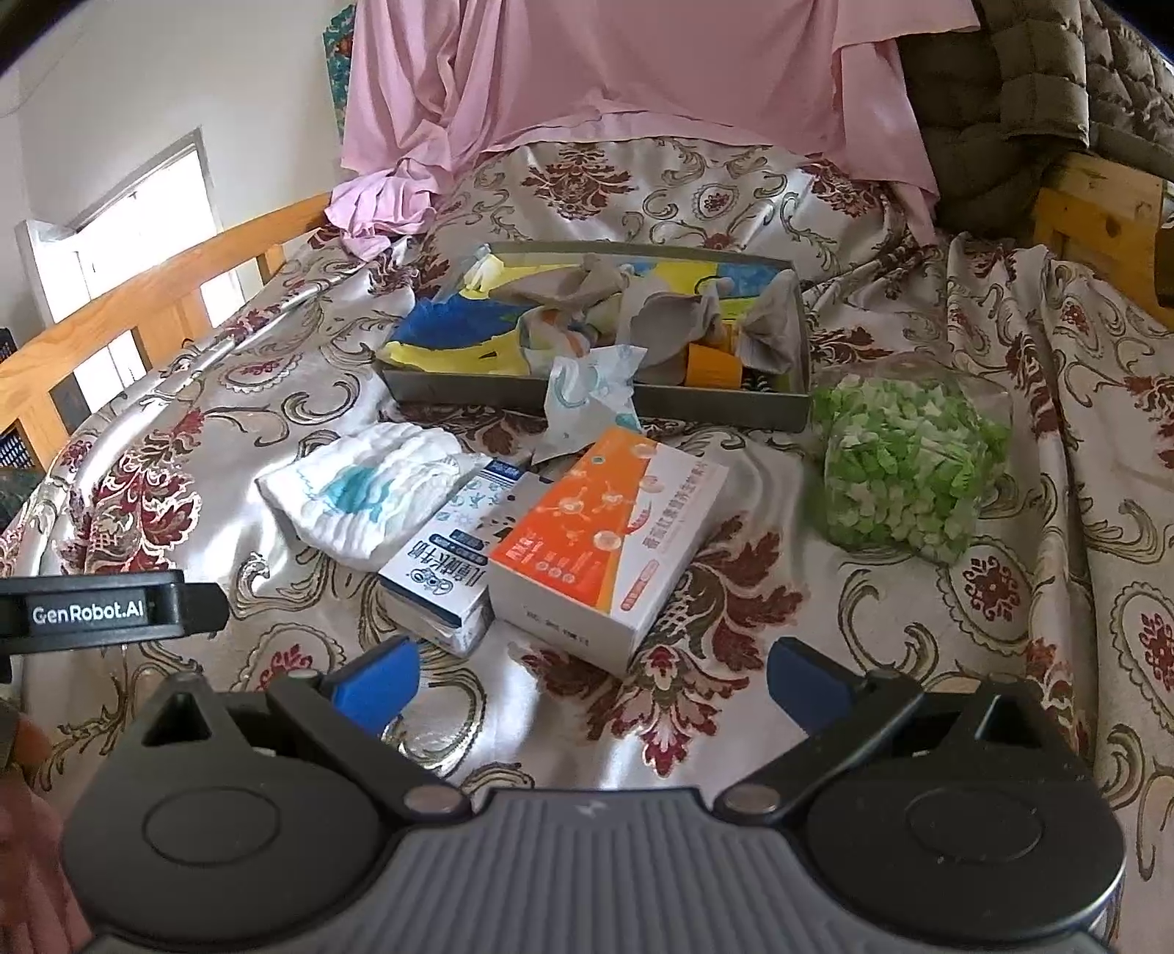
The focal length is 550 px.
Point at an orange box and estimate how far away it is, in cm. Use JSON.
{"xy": [588, 568], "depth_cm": 24.1}
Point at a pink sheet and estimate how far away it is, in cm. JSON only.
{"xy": [450, 81], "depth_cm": 80.6}
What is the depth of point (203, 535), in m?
0.260
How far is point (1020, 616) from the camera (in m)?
0.217
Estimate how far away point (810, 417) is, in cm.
37.1
